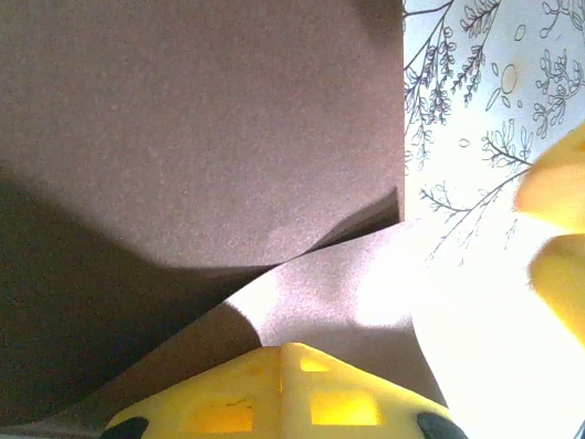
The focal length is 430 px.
- distance camera to point 230,129: 76mm
- farther from camera (point 243,2 vs point 343,243): point 343,243
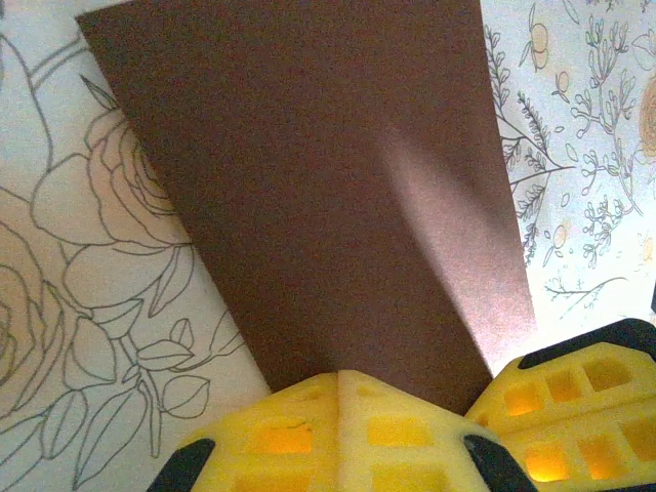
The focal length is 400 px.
- distance camera to point 218,250: 75mm
- farther from camera (point 563,176 vs point 91,65): point 563,176
